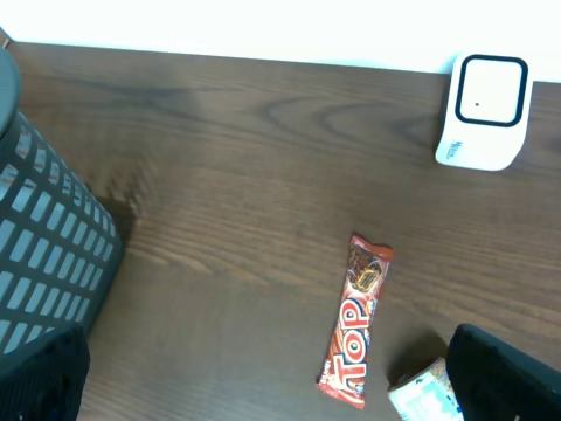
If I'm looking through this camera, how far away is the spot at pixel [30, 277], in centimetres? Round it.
32 cm
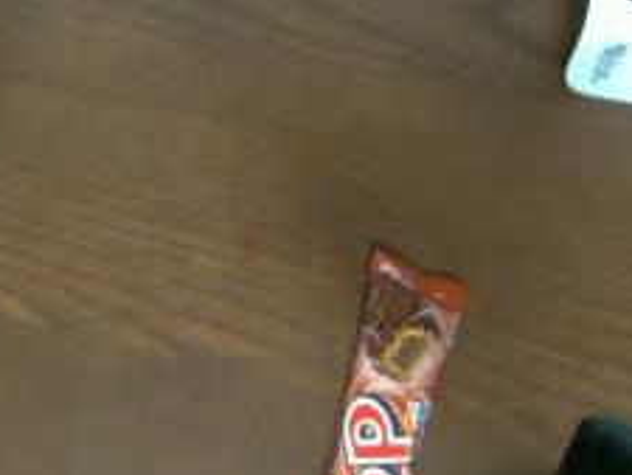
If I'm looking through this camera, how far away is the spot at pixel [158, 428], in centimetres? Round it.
47 cm
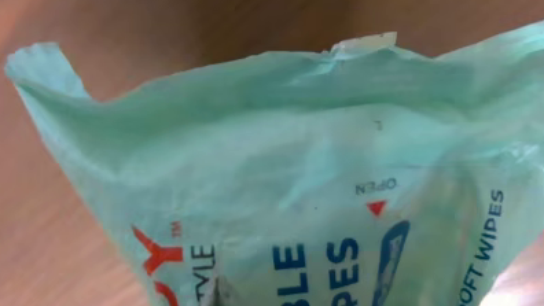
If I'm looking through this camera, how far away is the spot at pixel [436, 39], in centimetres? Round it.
12 cm
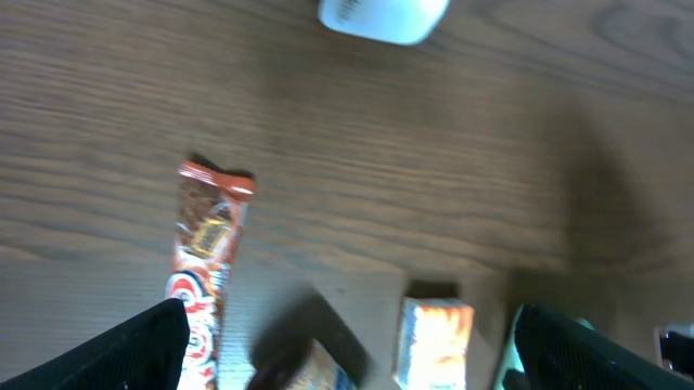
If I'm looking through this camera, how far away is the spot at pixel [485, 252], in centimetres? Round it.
32 cm
